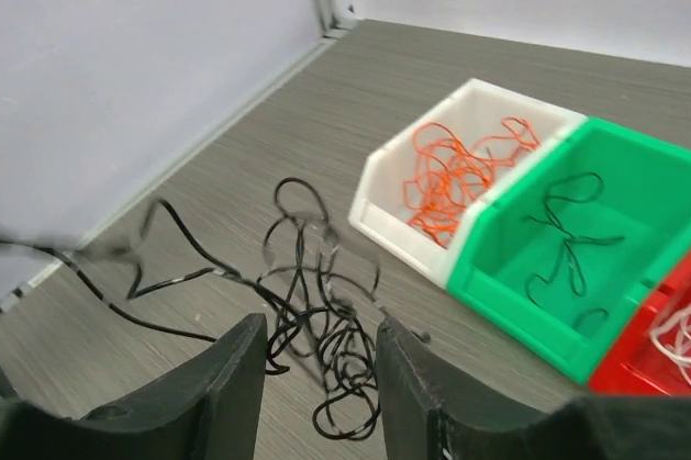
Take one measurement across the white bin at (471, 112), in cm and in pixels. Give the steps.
Real size: about 18.4 cm
Edges: (386, 247), (514, 93)
Size in pixels = sqrt((514 - 386)^2 + (247 - 93)^2) = 200 px
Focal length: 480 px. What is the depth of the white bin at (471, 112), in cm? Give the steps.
Distance = focal length * real size / size in pixels = 480 * 18.4 / 200 = 44.2 cm
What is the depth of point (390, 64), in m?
0.664
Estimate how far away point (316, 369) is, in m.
0.396
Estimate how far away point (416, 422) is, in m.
0.080
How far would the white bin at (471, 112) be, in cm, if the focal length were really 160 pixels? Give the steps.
Distance = focal length * real size / size in pixels = 160 * 18.4 / 200 = 14.7 cm
